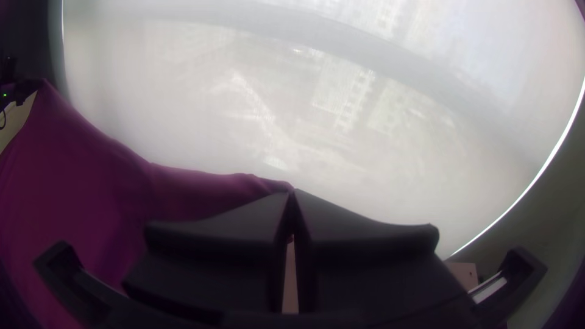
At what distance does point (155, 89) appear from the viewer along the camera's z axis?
0.409 meters

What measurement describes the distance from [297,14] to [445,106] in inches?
10.98

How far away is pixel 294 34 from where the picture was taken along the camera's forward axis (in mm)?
288

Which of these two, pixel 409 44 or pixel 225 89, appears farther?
pixel 225 89

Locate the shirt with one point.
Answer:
(78, 176)

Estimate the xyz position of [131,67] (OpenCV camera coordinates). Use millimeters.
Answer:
(-414, -185, 396)

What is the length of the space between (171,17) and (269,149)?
339 millimetres

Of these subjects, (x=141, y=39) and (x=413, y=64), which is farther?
(x=141, y=39)

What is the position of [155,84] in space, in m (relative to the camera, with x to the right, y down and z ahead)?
(-0.324, -0.129, 0.403)

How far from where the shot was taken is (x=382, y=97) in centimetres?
30.5

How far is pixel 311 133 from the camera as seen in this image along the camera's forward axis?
1.214 feet

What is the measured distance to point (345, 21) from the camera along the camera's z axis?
260mm

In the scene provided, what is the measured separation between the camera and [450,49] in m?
0.232

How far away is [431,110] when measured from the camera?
289mm

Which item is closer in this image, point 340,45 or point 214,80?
point 340,45

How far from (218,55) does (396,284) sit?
38.2 centimetres

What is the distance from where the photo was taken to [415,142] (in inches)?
12.84

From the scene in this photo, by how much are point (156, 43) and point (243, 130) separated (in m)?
0.279
